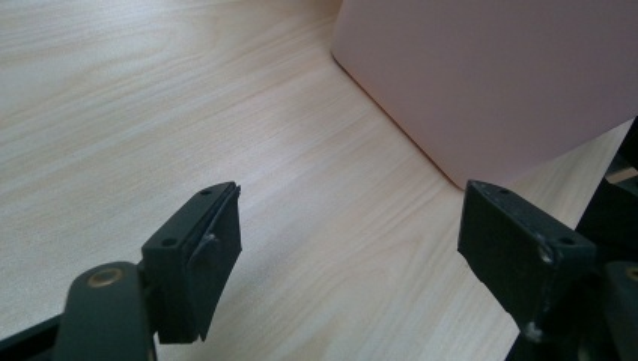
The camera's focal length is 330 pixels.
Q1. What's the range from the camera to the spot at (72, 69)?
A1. 6.5 in

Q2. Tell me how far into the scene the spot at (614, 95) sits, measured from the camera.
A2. 5.1 in

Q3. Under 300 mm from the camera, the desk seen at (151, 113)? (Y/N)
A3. Y

